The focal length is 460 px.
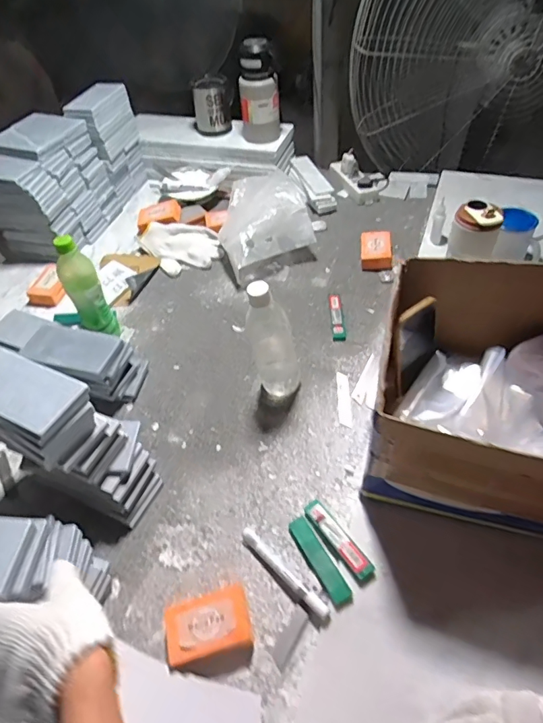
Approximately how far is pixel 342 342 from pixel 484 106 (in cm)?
74.0

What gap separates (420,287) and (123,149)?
0.88 metres

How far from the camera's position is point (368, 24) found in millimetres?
1079

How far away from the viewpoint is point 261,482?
662mm

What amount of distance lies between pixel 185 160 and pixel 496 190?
2.556 ft

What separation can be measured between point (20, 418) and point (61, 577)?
0.20 meters

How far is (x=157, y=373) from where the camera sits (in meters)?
0.82

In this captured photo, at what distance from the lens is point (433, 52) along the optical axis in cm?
103.6

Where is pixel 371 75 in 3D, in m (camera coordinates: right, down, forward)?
(0.240, -0.689, 1.101)

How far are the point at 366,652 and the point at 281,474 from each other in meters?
0.24

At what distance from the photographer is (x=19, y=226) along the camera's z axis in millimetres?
1014

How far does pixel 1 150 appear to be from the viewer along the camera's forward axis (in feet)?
3.27

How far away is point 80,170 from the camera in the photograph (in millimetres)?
1047

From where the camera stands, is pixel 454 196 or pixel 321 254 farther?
pixel 454 196

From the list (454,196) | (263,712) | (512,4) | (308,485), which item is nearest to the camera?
(263,712)

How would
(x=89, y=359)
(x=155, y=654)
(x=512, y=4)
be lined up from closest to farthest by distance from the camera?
(x=155, y=654), (x=89, y=359), (x=512, y=4)

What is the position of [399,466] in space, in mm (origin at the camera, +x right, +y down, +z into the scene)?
(146, 119, 520)

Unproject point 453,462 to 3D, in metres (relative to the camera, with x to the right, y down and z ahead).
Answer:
(0.189, 0.105, 0.476)

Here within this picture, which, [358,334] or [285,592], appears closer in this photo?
[285,592]

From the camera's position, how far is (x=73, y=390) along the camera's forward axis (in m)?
0.54

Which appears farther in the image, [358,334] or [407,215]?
[407,215]

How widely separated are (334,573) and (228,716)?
18.5 cm

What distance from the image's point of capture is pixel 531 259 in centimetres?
88.8
